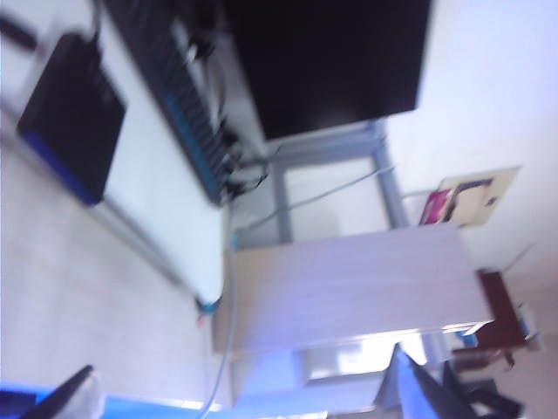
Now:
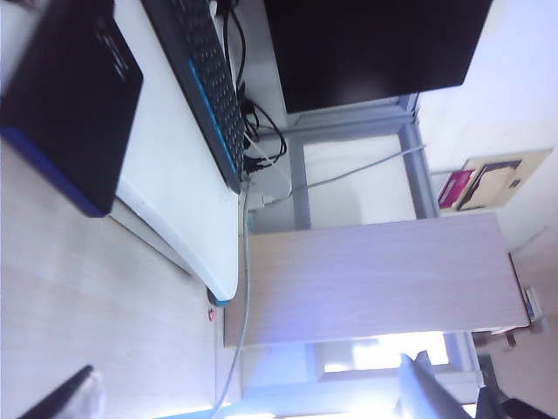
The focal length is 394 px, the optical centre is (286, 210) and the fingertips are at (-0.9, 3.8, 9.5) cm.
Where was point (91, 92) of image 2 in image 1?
[85, 114]
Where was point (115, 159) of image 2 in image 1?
[105, 162]
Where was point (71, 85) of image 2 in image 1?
[70, 109]
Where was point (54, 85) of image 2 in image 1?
[58, 107]
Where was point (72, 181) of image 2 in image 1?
[73, 172]
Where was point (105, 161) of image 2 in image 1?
[97, 163]
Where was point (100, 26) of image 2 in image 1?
[91, 69]
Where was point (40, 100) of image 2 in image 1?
[49, 116]
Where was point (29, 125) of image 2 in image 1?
[42, 131]
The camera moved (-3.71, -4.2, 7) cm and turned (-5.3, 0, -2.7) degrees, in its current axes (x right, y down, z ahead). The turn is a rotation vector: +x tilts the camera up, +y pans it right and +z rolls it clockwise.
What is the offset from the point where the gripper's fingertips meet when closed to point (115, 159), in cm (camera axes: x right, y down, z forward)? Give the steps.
Match in image 1: (105, 162)
Lens distortion: small
Corrected for the turn = (105, 162) rotated by (5.3, 0, 2.7) degrees = (105, 116)
Parallax in y = 116 - 159 = -43 px
Pixels from centre = 116 - 210 = -94 px
Depth = (focal length × move down - pixels from centre × move ahead) / parallax = (394 × (-4.2) - (-94) × 7) / (-43) = (-1654.8 - (-658)) / (-43) = -996.8 / (-43) = 23.2 cm
Right of the camera = (x - centre x) × depth / focal length = (115 - 286) × 23.2 / 394 = -10.1 cm
Down from the camera = (y - centre y) × depth / focal length = (159 - 210) × 23.2 / 394 = -3.0 cm
From the fingertips = (right, down, depth) - fingertips = (-10.1, -3.0, 23.2) - (-0.9, 3.8, 9.5) = (-9.2, -6.8, 13.7) cm
Is that point where the fingertips would close? no
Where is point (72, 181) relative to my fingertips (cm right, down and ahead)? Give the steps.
Match in image 1: (73, 172)
Lens distortion: small
Corrected for the turn = (73, 172) rotated by (5.3, 0, 2.7) degrees = (73, 125)
Parallax in y = 125 - 181 = -56 px
Pixels from centre = 125 - 210 = -85 px
Depth = (focal length × move down - pixels from centre × move ahead) / parallax = (394 × (-4.2) - (-85) × 7) / (-56) = (-1654.8 - (-595)) / (-56) = -1059.8 / (-56) = 18.9 cm
Right of the camera ≈ -10.1 cm
Down from the camera ≈ -1.4 cm
From the fingertips = (right, down, depth) - fingertips = (-10.1, -1.4, 18.9) - (-0.9, 3.8, 9.5) = (-9.2, -5.2, 9.4) cm
Is that point where the fingertips would close? no
